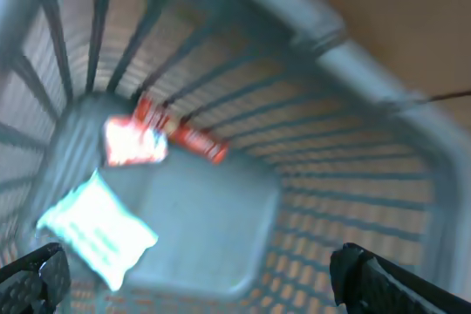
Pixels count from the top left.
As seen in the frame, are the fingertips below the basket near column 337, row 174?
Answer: Yes.
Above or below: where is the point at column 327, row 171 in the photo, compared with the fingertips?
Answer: In the photo, the point at column 327, row 171 is above the fingertips.
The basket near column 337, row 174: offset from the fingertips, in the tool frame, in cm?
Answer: It's 18.4 centimetres right, 11.9 centimetres down and 26.8 centimetres forward.
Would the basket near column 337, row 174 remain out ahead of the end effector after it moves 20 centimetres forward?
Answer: Yes
